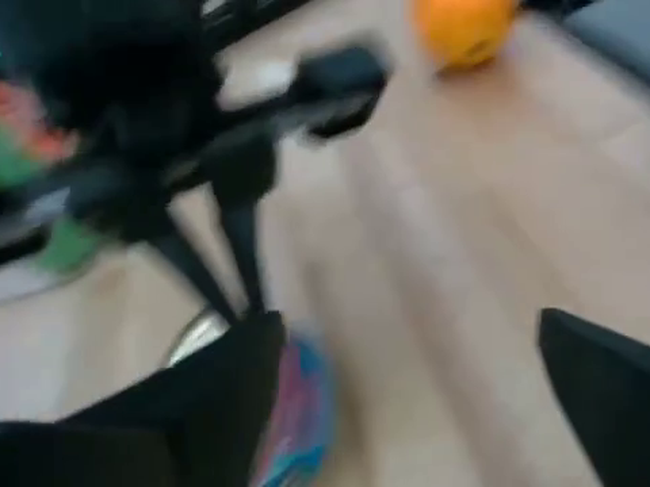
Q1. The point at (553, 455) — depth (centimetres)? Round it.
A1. 17

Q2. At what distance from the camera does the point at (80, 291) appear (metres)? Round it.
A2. 0.38

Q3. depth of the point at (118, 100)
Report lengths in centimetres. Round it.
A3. 16

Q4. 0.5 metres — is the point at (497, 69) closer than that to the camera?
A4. Yes.

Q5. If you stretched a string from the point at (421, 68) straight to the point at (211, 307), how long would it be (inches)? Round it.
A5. 11

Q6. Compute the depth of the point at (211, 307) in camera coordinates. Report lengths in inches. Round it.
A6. 7

